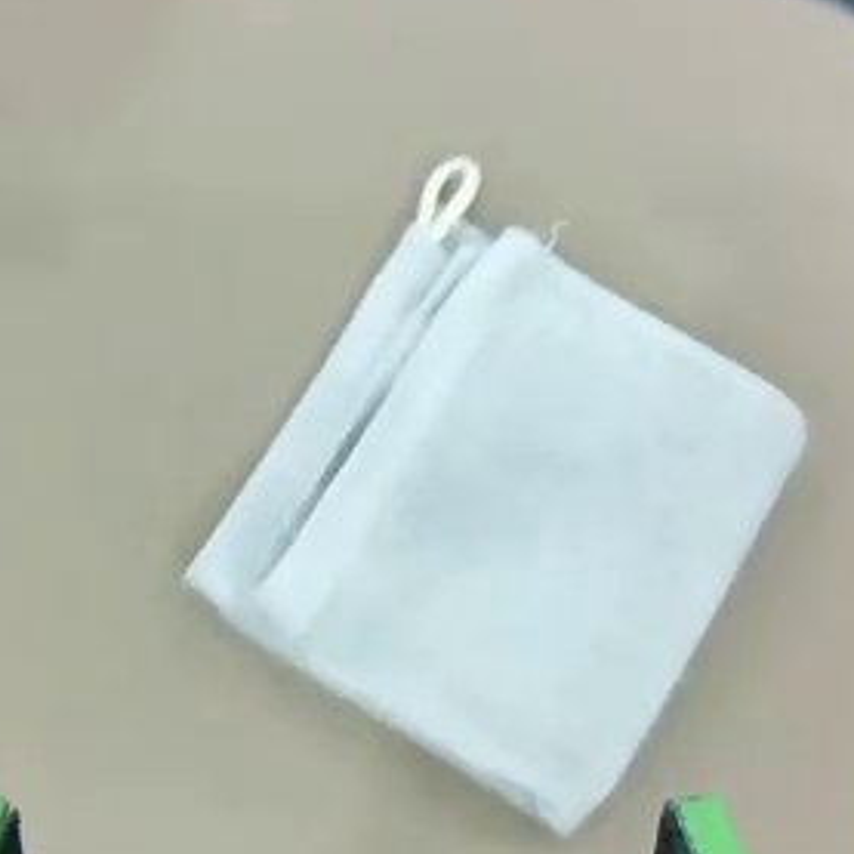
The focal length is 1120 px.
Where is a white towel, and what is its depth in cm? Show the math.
Location: (497, 525)
Endpoints: (377, 715), (632, 307)
Apparent span = √((632 − 377)² + (715 − 307)²) = 481 px
Real span ≈ 18.2 cm
Depth = focal length × real span / apparent span = 1120 × 18.2 / 481 = 42.4 cm
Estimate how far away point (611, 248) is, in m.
0.442
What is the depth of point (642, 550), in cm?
40.4
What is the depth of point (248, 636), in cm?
42.0
